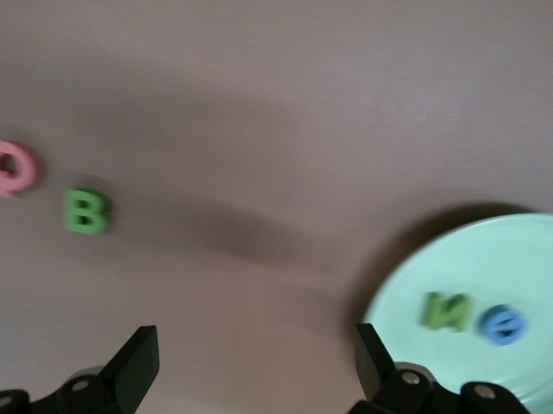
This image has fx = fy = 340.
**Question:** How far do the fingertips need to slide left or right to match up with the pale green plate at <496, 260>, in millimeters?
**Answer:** About 170 mm to the right.

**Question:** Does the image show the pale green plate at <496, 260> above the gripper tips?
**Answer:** Yes.

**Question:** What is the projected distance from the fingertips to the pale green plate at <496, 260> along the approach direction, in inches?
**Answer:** 3.1 in or so.

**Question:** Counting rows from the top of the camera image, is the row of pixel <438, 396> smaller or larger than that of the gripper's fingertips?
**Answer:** The row number is larger for pixel <438, 396>.

